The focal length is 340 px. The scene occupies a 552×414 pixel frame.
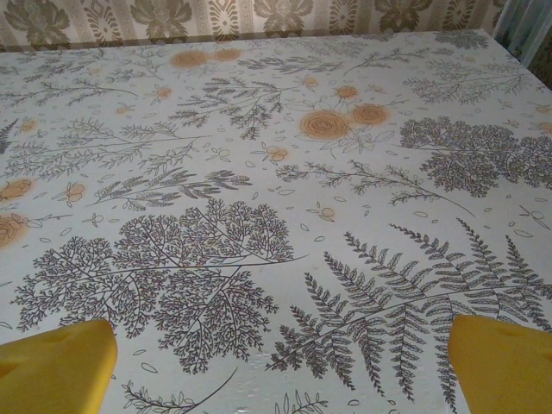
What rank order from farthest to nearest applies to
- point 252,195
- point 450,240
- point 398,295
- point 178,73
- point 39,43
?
point 39,43 > point 178,73 > point 252,195 > point 450,240 > point 398,295

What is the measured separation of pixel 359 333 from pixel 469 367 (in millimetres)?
85

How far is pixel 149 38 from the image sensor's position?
1.325 ft

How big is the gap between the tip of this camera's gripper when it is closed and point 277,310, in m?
0.084

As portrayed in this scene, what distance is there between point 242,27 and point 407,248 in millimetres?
337

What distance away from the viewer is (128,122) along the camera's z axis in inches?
11.25

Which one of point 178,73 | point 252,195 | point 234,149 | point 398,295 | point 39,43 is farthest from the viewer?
point 39,43

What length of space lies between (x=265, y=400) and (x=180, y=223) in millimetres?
115

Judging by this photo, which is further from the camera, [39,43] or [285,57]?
[39,43]

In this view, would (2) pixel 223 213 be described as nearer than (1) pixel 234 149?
Yes

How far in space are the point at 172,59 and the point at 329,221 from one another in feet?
0.866

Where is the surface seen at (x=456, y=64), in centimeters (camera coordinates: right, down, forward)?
(18.2, -14.6, 34.1)

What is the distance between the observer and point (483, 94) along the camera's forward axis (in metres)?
0.303

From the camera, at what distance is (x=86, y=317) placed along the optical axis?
0.175 meters

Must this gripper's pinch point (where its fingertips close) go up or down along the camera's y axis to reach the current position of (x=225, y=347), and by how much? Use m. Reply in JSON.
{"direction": "down", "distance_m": 0.033}

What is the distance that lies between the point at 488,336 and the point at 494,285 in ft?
0.412

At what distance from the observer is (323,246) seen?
201 mm

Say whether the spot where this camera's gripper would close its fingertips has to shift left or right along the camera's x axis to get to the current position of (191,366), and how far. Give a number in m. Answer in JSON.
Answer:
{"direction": "left", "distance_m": 0.043}

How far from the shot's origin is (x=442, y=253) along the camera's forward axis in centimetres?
19.6

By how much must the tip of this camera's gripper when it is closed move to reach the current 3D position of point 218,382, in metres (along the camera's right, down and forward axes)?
(-0.029, 0.045, 0.060)

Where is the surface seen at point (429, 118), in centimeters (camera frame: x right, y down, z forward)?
(12.7, -7.4, 28.2)

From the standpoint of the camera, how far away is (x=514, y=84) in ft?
1.029

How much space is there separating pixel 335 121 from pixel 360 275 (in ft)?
0.474

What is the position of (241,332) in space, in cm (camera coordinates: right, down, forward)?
(-1.8, 6.3, 16.8)

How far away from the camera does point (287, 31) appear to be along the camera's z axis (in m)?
0.409

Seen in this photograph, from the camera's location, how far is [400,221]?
0.212m

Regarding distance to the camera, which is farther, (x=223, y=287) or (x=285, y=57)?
(x=285, y=57)
